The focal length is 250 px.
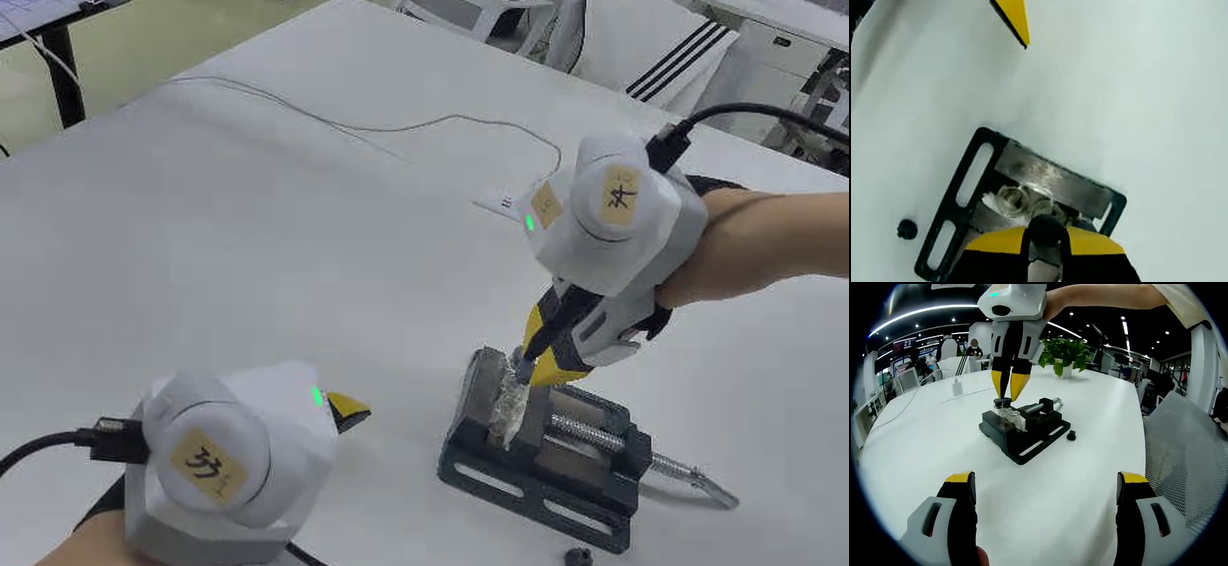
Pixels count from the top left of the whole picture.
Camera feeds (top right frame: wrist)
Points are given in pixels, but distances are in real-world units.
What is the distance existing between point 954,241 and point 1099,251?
0.474ft

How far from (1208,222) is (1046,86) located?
8.56 inches

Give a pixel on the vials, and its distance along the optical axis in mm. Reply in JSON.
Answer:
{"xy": [1024, 199], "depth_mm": 148}

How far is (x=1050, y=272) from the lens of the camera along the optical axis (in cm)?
16.8

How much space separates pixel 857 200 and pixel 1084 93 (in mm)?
235

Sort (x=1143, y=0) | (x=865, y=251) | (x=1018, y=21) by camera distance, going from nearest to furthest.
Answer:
(x=1018, y=21) < (x=865, y=251) < (x=1143, y=0)

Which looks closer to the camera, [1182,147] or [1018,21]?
[1018,21]

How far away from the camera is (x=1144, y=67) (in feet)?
0.679

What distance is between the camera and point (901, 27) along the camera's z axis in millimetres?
195

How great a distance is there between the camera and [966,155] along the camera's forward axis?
19.0 centimetres

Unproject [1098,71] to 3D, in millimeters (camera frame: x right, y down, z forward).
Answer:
(51, -60, 204)

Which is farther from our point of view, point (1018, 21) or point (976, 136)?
point (976, 136)

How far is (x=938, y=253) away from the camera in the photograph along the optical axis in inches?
7.37

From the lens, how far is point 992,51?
19.9cm

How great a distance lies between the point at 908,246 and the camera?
0.614 feet

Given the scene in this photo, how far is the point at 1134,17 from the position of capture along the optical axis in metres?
0.209

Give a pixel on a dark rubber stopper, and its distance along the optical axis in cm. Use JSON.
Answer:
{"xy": [1046, 236], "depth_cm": 12.2}

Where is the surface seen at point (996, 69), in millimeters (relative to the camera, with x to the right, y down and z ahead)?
(-36, -60, 199)

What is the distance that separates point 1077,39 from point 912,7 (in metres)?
0.168
